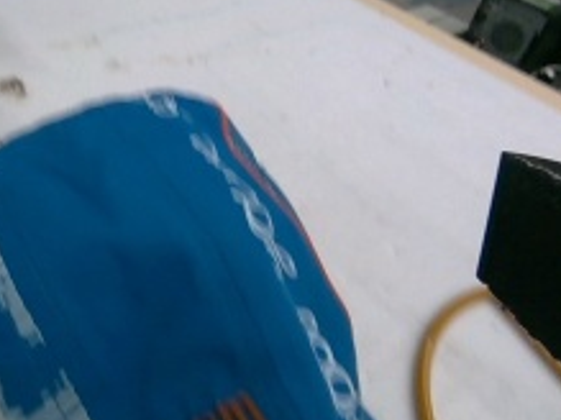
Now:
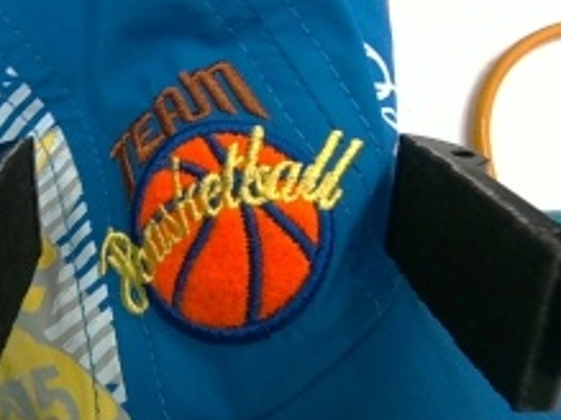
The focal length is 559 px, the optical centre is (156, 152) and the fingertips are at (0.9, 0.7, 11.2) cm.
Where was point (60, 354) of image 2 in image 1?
out of view
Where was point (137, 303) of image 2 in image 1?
out of view
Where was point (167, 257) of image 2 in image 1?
out of view
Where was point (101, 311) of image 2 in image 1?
out of view
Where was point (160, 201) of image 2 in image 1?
out of view
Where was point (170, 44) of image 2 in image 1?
[206, 375]
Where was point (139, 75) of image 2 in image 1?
[179, 396]
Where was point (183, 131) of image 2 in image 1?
out of view
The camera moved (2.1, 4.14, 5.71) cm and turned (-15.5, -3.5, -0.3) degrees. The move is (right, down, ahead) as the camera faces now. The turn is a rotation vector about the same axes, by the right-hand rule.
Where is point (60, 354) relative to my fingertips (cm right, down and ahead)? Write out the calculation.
In image 1: out of view, so can't triangulate
Estimated depth ≈ 10.3 cm
Right of the camera = (x - centre x) × depth / focal length = (60 - 156) × 10.3 / 559 = -1.8 cm
Down from the camera = (y - centre y) × depth / focal length = (354 - 152) × 10.3 / 559 = 3.7 cm
Offset = (right, down, depth) - fingertips = (-1.8, 3.7, 10.3) - (0.9, 0.7, 11.2) = (-2.7, 3.0, -0.9) cm
Between the fingers? no
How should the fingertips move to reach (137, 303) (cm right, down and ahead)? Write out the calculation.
In image 1: out of view, so can't triangulate
Estimated depth ≈ 12.0 cm
Right of the camera = (x - centre x) × depth / focal length = (137 - 156) × 12.0 / 559 = -0.4 cm
Down from the camera = (y - centre y) × depth / focal length = (303 - 152) × 12.0 / 559 = 3.2 cm
Offset = (right, down, depth) - fingertips = (-0.4, 3.2, 12.0) - (0.9, 0.7, 11.2) = (-1.3, 2.5, 0.8) cm
Between the fingers? no
